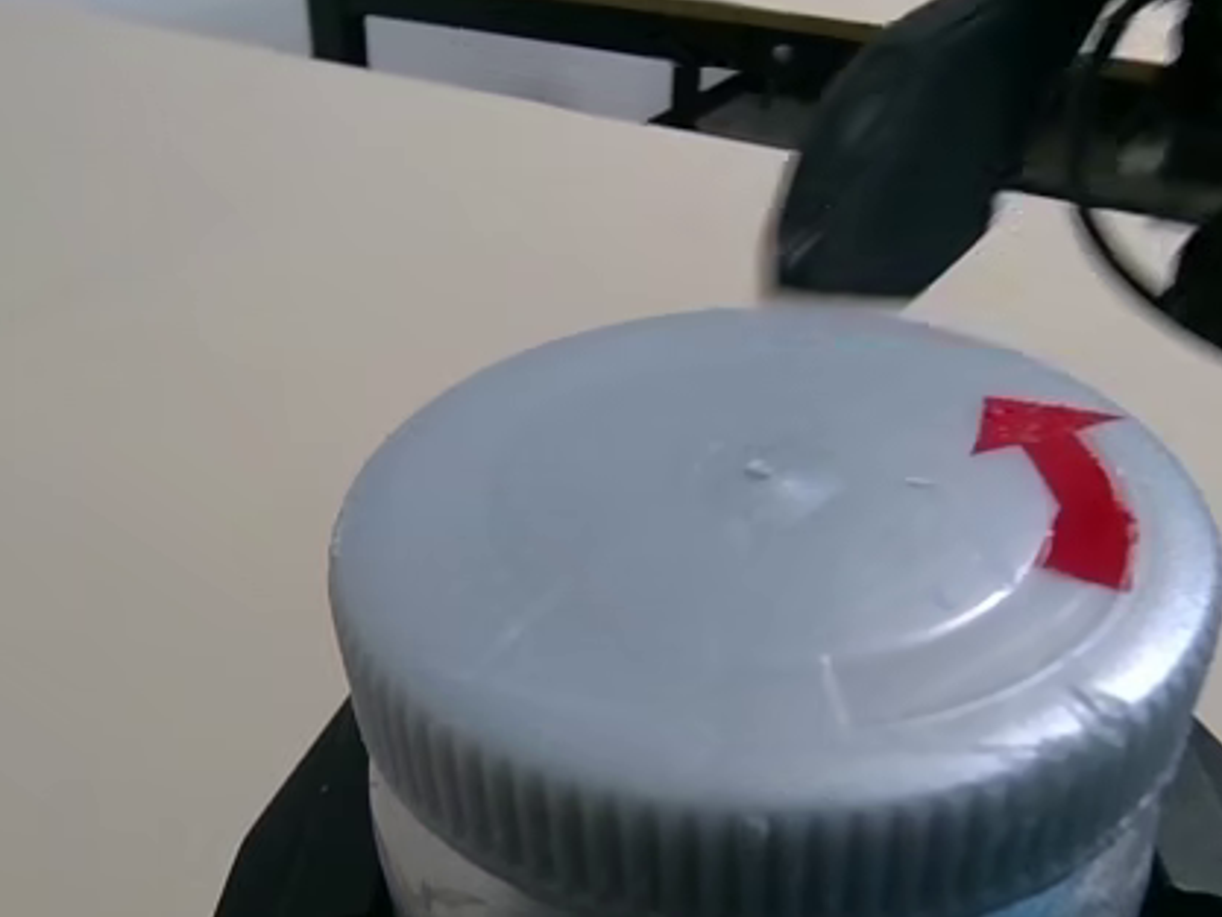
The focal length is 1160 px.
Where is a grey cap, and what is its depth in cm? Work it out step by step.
Pixel: (760, 625)
Endpoints: (338, 625), (1217, 625)
Span in the image = 1217 - 338 = 879 px
Physical span ≈ 5.3 cm
Distance = focal length · physical span / span in the image = 1160 · 5.3 / 879 = 7.0 cm
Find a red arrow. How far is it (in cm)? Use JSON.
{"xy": [1094, 525], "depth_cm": 7.2}
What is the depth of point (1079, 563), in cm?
6.9
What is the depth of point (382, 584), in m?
0.07
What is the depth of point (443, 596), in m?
0.07
